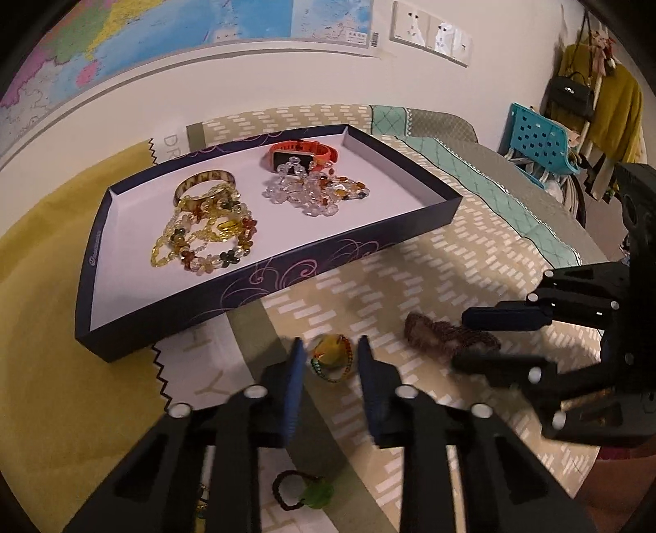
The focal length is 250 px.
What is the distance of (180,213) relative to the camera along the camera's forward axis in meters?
0.180

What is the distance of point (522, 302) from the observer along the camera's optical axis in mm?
125

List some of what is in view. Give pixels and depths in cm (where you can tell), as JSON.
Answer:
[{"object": "dark jewelry tray", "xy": [287, 275], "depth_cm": 14.3}, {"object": "green ring", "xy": [303, 490]}, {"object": "orange watch", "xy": [303, 152]}, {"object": "yellow cloth", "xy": [49, 312]}, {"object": "yellow-stoned ring", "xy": [332, 357]}, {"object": "patterned cloth", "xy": [471, 263], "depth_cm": 18.3}]

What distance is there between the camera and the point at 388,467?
93mm

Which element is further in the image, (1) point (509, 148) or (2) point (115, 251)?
(1) point (509, 148)

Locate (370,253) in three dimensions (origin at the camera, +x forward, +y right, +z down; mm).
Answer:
(177, 30, -21)

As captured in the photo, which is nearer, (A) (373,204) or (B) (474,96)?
(A) (373,204)

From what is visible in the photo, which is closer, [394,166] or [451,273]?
[451,273]

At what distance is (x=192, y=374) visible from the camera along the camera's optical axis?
113 millimetres

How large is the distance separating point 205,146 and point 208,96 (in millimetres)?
72

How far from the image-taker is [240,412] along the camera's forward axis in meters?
0.065

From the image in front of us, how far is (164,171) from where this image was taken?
0.202 metres

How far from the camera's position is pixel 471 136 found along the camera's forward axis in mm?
456

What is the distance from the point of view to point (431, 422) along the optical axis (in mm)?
60

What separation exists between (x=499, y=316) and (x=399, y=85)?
0.451 meters

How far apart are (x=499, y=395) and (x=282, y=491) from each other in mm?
130

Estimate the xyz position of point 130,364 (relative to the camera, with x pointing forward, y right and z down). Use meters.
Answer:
(0.108, -0.117, 0.048)

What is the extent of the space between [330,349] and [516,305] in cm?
11.6
